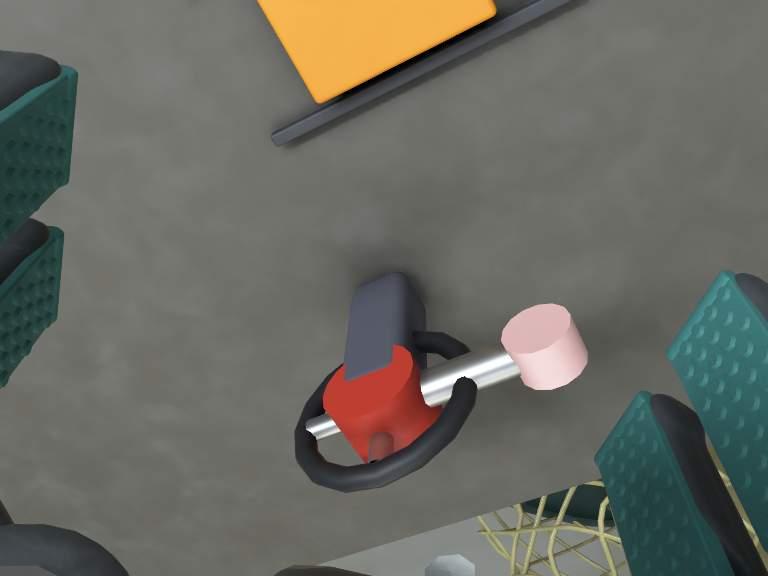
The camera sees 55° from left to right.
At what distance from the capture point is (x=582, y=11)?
0.479 meters

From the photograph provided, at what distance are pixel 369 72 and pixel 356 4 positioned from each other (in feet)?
0.139

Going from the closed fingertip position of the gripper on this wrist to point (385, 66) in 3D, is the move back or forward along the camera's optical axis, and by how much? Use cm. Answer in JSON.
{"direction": "forward", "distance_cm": 33.6}

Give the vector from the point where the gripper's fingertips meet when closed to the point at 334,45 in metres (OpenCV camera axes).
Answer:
(-0.030, -0.154, 0.330)

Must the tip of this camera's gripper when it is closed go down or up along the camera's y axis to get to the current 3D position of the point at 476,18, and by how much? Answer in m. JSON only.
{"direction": "up", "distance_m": 0.167}

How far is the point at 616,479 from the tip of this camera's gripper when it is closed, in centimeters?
6.1

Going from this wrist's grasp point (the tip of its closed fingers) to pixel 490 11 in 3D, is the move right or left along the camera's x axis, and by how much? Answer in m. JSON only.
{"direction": "right", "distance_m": 0.067}

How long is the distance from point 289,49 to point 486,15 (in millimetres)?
125

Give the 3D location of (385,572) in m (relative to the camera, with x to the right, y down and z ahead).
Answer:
(0.004, 0.808, 2.090)

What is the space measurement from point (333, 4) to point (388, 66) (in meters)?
0.051

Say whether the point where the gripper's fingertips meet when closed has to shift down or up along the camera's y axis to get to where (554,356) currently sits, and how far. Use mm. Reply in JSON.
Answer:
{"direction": "down", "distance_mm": 41}

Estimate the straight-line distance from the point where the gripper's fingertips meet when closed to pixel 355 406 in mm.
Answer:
344

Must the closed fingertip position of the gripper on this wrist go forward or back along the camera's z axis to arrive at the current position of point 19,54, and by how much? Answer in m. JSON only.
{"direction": "back", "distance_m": 0.026}

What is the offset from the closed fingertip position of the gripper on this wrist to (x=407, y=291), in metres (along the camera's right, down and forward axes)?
(0.020, 0.002, 0.433)

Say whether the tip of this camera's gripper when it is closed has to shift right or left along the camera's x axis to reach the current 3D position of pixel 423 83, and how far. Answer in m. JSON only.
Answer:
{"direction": "right", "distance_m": 0.029}

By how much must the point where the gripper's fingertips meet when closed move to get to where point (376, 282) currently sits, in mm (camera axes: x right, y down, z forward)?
(-5, -5, 449)

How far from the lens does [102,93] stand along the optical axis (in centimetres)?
52.1

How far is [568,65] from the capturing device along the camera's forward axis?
0.498 m

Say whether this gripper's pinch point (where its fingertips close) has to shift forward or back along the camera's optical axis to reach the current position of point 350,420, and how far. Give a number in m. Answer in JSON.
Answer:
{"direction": "forward", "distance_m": 0.329}

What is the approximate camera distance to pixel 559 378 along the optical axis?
0.452 metres
